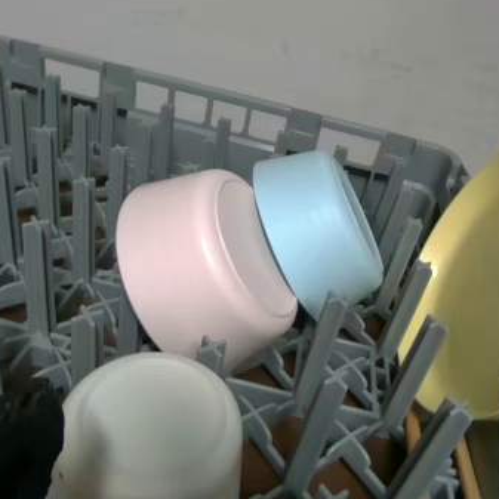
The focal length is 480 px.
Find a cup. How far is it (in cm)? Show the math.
Position in the image: (317, 227)
Edges: (286, 156), (346, 300)
Apparent size = sqrt((346 - 286)^2 + (300 - 156)^2) = 156 px
True size ≈ 9.7 cm
Depth = focal length * true size / apparent size = 480 * 9.7 / 156 = 29.8 cm
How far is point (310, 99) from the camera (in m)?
0.577
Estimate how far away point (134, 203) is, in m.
0.244
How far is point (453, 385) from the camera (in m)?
0.277
